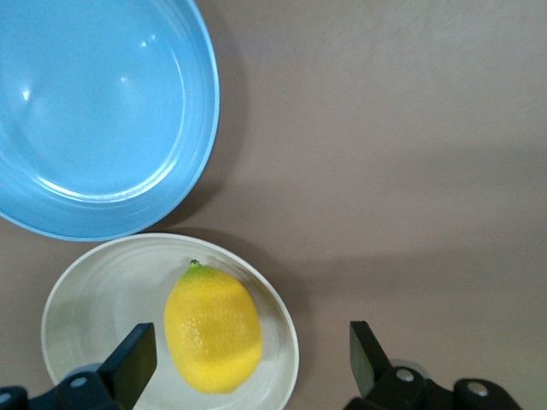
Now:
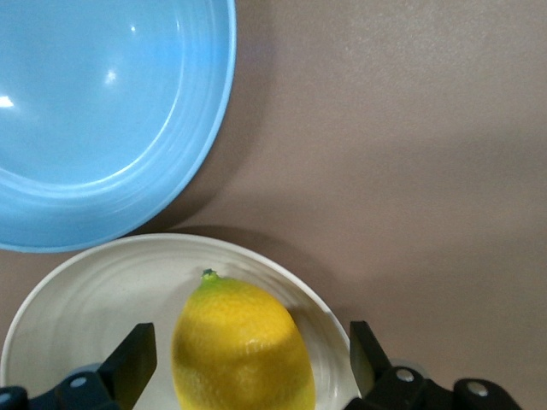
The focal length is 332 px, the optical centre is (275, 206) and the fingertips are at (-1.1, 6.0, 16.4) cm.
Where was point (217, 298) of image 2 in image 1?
[198, 280]
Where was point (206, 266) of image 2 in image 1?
[192, 257]
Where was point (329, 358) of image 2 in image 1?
[278, 328]
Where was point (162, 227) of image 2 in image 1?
[165, 226]
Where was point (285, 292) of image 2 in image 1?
[248, 279]
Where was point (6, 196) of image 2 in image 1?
[52, 199]
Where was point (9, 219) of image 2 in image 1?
[55, 217]
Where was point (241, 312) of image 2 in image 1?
[214, 290]
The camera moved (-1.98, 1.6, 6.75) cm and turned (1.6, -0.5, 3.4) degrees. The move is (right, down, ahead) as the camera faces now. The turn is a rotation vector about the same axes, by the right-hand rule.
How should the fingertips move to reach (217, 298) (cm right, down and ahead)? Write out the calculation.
Match in image 1: (198, 280)
Lens distortion: small
With the camera's turn undone = (198, 280) rotated by (-1.6, 0.5, -3.4) degrees = (205, 294)
Parallax in x = 205 − 217 = -12 px
Pixels from centre = 205 − 275 = -70 px
Depth = (focal length × move right − pixels from centre × move ahead) ÷ parallax = (332 × (-1.98) − (-70) × 6.75) ÷ (-12) = (-657.36 − (-472.5)) ÷ (-12) = -184.86 ÷ (-12) = 15.4 cm
Right of the camera = (x − centre x) × depth ÷ focal length = (217 − 275) × 15.4 ÷ 332 = -2.7 cm
Down from the camera = (y − centre y) × depth ÷ focal length = (298 − 206) × 15.4 ÷ 332 = 4.3 cm
From the fingertips = (right, down, depth) − fingertips = (-2.7, 4.3, 15.4) − (-1.1, 6.0, 16.4) = (-1.6, -1.7, -1.0) cm
If I closed now, would that point be between the fingertips? maybe
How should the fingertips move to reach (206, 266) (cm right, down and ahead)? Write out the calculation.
Match in image 1: (192, 257)
Lens distortion: small
With the camera's turn undone = (192, 257) rotated by (-1.6, 0.5, -3.4) degrees = (198, 271)
Parallax in x = 198 − 206 = -8 px, too small to triangulate
Estimated depth ≈ 17.5 cm
Right of the camera = (x − centre x) × depth ÷ focal length = (206 − 275) × 17.5 ÷ 332 = -3.6 cm
Down from the camera = (y − centre y) × depth ÷ focal length = (266 − 206) × 17.5 ÷ 332 = 3.2 cm
From the fingertips = (right, down, depth) − fingertips = (-3.6, 3.2, 17.5) − (-1.1, 6.0, 16.4) = (-2.5, -2.8, 1.1) cm
If I closed now, would that point be between the fingertips? no
